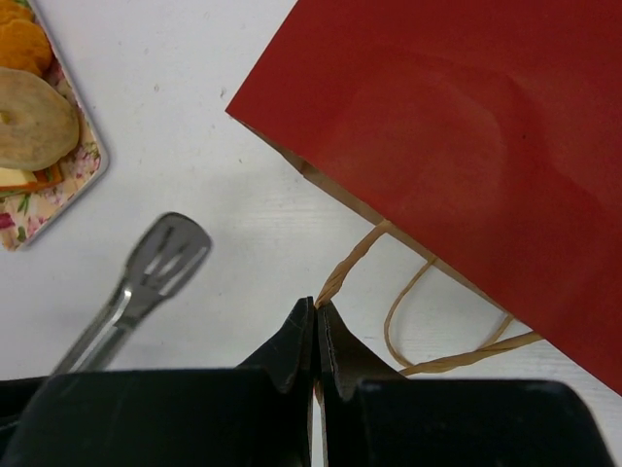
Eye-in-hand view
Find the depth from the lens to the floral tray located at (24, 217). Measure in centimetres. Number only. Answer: 50.3
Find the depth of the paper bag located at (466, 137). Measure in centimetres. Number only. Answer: 14.8
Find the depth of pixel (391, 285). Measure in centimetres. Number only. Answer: 33.3
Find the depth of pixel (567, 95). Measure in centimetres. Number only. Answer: 15.2
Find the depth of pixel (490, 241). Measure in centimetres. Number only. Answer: 14.2
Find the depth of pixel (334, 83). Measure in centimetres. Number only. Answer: 16.5
